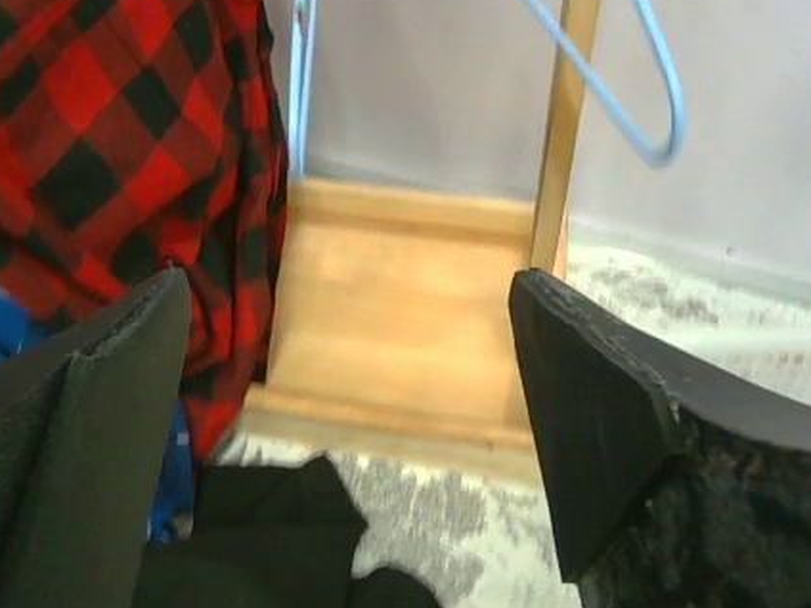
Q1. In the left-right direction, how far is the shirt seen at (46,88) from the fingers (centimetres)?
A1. Left by 15.8 cm.

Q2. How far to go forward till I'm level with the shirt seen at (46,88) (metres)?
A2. About 0.206 m.

